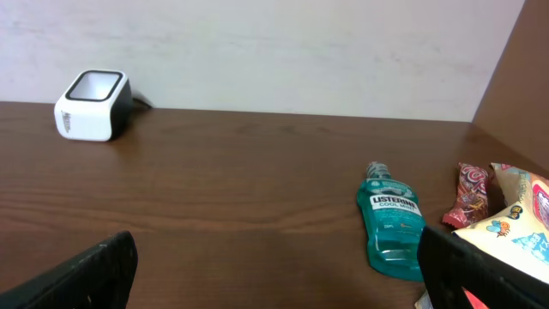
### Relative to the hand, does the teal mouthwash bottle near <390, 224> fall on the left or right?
right

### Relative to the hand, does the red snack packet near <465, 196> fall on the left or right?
right

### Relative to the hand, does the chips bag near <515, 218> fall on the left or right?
right

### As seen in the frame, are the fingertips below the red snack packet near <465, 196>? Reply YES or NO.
YES

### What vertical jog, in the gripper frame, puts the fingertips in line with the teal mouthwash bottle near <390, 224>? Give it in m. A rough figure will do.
down 0.12

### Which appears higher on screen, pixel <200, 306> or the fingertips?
the fingertips

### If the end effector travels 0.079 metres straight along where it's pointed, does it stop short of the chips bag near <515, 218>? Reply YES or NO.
YES

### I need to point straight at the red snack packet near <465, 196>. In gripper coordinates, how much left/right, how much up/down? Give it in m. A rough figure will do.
right 0.27, down 0.15

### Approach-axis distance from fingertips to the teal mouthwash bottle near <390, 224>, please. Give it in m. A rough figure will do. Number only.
0.17

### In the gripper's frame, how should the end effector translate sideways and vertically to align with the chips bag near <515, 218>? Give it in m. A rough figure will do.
right 0.24, down 0.10

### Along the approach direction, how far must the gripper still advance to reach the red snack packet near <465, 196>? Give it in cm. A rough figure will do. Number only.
26

